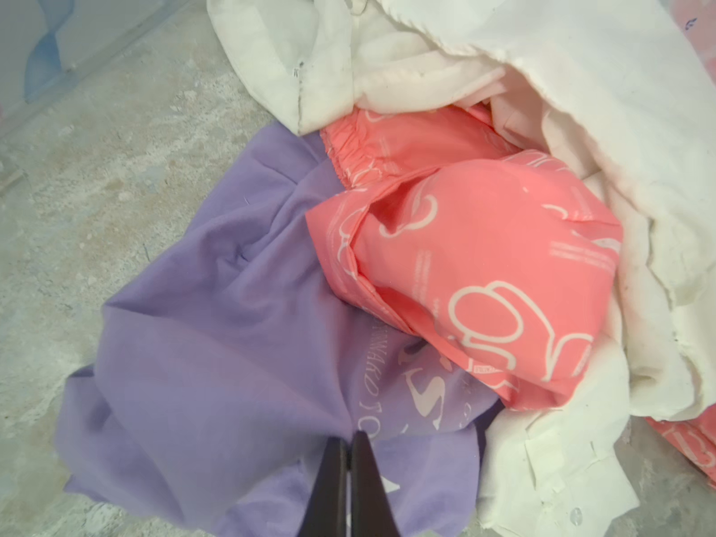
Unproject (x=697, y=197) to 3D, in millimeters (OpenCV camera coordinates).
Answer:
(218, -43, 202)

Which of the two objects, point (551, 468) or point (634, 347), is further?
point (551, 468)

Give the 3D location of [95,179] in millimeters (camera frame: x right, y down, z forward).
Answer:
(-183, -58, 204)

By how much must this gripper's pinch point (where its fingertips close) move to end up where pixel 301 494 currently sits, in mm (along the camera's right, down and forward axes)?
(-23, 50, 50)

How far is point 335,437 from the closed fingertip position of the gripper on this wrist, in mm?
9

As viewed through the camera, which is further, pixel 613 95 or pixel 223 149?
pixel 223 149

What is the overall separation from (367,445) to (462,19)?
24.2 cm

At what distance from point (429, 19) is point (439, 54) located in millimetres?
29

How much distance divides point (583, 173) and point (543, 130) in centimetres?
3.5

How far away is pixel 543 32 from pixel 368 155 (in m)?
0.123

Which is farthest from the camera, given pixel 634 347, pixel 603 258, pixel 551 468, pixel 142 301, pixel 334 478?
pixel 551 468

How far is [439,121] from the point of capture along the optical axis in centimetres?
22.7

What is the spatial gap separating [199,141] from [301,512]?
0.781 feet

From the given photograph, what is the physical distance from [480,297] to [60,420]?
22.2 centimetres

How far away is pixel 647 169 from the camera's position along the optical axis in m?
0.189

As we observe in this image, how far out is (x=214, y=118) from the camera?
0.757 ft

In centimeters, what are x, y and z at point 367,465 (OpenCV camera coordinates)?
(0.2, 4.7, 7.5)

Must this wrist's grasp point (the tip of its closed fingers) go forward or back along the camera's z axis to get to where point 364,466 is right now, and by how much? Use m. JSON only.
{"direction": "back", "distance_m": 0.018}

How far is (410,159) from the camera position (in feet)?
0.718

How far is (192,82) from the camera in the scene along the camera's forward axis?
0.231 metres

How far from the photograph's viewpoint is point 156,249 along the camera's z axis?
0.674ft

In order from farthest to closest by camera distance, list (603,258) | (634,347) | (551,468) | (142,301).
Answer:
(551,468)
(634,347)
(142,301)
(603,258)

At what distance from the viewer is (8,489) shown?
16.4 cm

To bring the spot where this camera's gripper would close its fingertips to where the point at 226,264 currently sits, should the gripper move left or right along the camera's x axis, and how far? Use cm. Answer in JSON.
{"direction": "left", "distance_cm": 7.9}

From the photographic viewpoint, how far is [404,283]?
0.123 metres

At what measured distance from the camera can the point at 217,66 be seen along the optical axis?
0.782 ft

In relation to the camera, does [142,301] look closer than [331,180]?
Yes
